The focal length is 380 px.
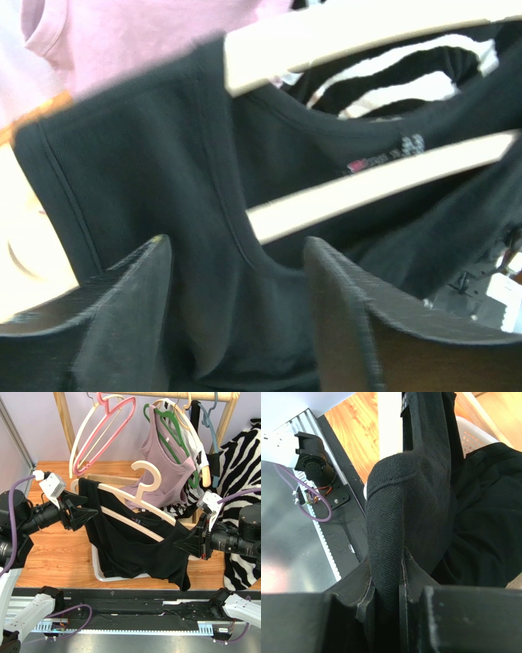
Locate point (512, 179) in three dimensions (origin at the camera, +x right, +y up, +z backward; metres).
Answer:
(0.177, 0.012, -0.279)

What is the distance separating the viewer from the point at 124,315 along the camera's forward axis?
9.1 cm

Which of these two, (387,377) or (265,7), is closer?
(387,377)

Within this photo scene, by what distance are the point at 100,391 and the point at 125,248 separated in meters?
0.093

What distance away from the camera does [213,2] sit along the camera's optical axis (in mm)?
397

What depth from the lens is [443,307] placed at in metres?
0.578

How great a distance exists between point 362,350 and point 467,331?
2.5 centimetres

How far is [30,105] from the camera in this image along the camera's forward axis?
2.255 ft

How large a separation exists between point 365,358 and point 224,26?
1.341 feet

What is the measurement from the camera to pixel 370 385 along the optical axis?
3.06 inches

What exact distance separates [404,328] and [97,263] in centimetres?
13.0

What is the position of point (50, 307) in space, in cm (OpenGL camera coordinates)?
(-4.5, -2.4, -7.9)

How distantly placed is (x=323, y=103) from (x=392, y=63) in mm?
138

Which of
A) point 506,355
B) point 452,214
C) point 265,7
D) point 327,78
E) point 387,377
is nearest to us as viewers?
point 506,355

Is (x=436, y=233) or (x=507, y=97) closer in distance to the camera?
(x=507, y=97)

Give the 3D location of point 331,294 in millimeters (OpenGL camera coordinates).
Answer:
(20, -28, -110)

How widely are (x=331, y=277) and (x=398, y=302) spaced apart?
0.086 feet

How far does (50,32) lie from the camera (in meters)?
0.444

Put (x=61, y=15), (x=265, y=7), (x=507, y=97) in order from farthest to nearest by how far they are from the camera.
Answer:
1. (x=61, y=15)
2. (x=265, y=7)
3. (x=507, y=97)

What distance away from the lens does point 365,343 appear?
0.082 meters

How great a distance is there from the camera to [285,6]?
390 millimetres

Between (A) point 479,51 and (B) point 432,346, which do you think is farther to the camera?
(A) point 479,51

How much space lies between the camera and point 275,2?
0.389 metres
